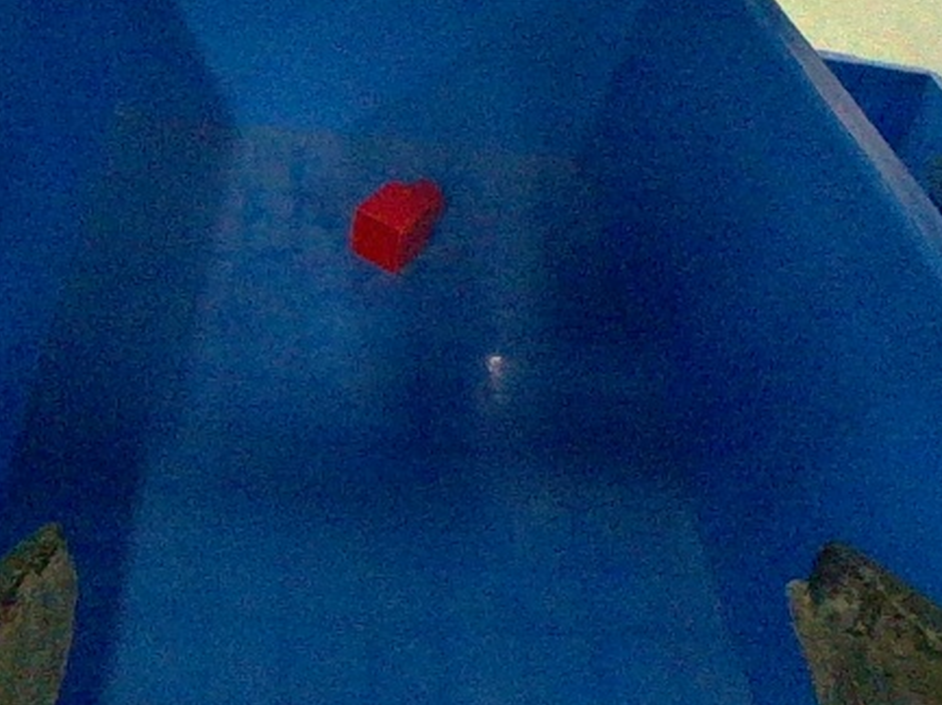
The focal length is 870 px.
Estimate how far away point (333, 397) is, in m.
0.433
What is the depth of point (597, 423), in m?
0.444
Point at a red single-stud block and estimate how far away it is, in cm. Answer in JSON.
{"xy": [394, 223], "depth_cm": 48.0}
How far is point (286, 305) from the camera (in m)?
0.472
